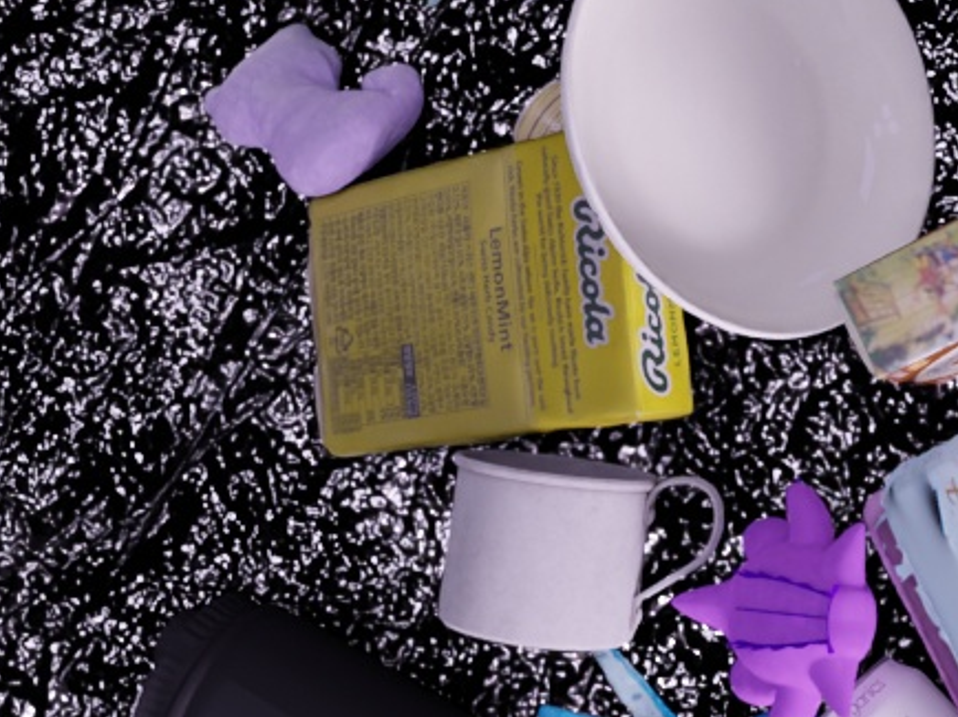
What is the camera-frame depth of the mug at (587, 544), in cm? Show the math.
Edges: (443, 549), (717, 549)
True span across the view ≈ 11.1 cm
Apparent span = 717 − 443 = 274 px
Focal length ≈ 2030 px
Distance = focal length × true span ÷ apparent span = 2030 × 11.1 ÷ 274 = 82.2 cm
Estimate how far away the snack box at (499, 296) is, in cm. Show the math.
Edges: (318, 361), (685, 315)
True span across the view ≈ 15.4 cm
Apparent span = √((685 − 318)² + (361 − 315)²) = 370 px
Distance = focal length × true span ÷ apparent span = 2030 × 15.4 ÷ 370 = 84.5 cm
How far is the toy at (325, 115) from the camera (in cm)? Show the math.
Edges: (411, 67), (290, 188)
True span across the view ≈ 7.6 cm
Apparent span = √((411 − 290)² + (188 − 67)²) = 171 px
Distance = focal length × true span ÷ apparent span = 2030 × 7.6 ÷ 171 = 90.2 cm
